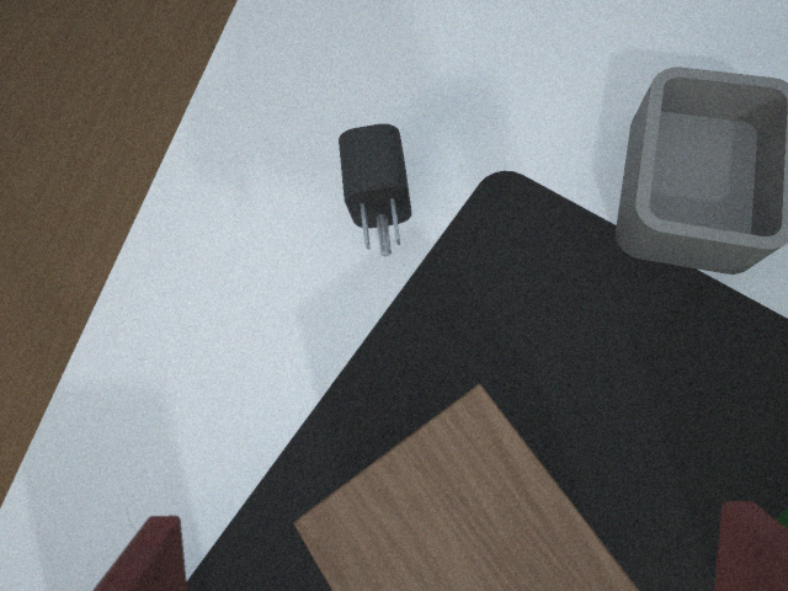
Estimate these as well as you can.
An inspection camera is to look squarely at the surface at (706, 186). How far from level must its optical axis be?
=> about 90°
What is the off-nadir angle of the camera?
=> about 19°
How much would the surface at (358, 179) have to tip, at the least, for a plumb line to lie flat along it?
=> about 85°
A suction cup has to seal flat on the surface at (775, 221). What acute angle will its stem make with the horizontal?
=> about 0°
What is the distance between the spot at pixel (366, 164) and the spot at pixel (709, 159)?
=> about 5.9 inches
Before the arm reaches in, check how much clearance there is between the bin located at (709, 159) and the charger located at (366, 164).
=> about 3.5 inches
